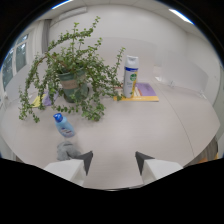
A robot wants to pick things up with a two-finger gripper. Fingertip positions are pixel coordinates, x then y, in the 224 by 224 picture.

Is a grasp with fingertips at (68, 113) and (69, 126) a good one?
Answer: No

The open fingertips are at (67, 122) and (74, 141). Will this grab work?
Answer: No

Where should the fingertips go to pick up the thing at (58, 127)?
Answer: [[54, 130], [66, 111]]

